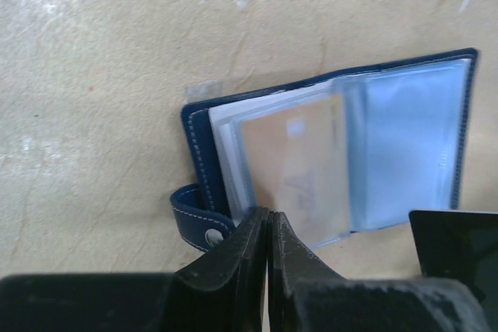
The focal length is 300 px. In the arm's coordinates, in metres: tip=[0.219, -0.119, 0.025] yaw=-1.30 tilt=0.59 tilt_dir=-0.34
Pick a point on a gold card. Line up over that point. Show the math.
Gold card: pixel (295, 137)
Spot straight below the gripper: (257, 199)
Offset right in the picture ≈ 0.017 m
Offset up in the picture ≈ 0.036 m
Picture right, in the arm's axes = (cos(yaw), sin(yaw)) = (cos(-1.30), sin(-1.30)) = (0.267, -0.964)
Picture up, in the arm's axes = (-sin(yaw), cos(yaw)) = (0.964, 0.267)
Move = offset right · picture right + offset up · picture up = 0.017 · (0.267, -0.964) + 0.036 · (0.964, 0.267) = (0.039, -0.007) m
Goal = tip + move = (0.219, -0.119) + (0.039, -0.007) = (0.258, -0.126) m
Distance to move = √(0.039² + (-0.007)²) = 0.040 m
Lined up to begin with (within 0.02 m)? 0.040 ≥ 0.02, so no
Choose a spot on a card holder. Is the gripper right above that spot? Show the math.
Card holder: pixel (406, 96)
Spot straight below the gripper: (257, 199)
Offset right in the picture ≈ 0.079 m
Offset up in the picture ≈ 0.054 m
Picture right, in the arm's axes = (cos(yaw), sin(yaw)) = (cos(-1.30), sin(-1.30)) = (0.267, -0.964)
Picture up, in the arm's axes = (-sin(yaw), cos(yaw)) = (0.964, 0.267)
Move = offset right · picture right + offset up · picture up = 0.079 · (0.267, -0.964) + 0.054 · (0.964, 0.267) = (0.073, -0.062) m
Goal = tip + move = (0.219, -0.119) + (0.073, -0.062) = (0.292, -0.181) m
Distance to move = √(0.073² + (-0.062)²) = 0.096 m
Lined up (within 0.02 m)? 0.096 ≥ 0.02, so no
